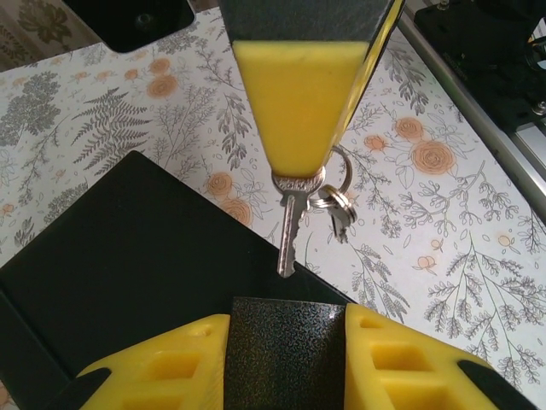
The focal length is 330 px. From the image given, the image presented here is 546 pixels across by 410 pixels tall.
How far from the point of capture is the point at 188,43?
1.499 feet

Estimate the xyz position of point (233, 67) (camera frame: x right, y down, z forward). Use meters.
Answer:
(-0.054, -0.176, 0.420)

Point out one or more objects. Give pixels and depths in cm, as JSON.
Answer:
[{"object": "silver key", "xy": [289, 231], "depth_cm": 9.6}, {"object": "black speckled padlock", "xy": [286, 363], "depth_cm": 8.2}, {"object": "floral table", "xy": [444, 222], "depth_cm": 28.9}]

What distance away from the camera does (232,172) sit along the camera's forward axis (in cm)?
34.5

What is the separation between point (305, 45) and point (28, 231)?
383 mm

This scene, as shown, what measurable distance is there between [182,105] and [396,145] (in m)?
0.25

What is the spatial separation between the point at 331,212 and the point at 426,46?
36.5cm

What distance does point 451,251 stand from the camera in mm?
277

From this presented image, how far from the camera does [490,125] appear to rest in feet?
1.07

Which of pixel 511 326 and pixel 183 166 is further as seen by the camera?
pixel 183 166

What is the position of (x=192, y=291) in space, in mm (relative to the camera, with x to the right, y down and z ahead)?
(-27, 28, 109)

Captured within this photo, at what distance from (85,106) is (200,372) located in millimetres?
461

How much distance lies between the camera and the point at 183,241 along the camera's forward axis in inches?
4.71

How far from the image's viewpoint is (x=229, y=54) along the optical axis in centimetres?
43.3

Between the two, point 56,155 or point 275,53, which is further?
point 56,155

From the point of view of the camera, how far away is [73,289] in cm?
11.6

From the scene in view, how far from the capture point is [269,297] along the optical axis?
0.351 feet

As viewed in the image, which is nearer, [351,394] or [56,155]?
[351,394]
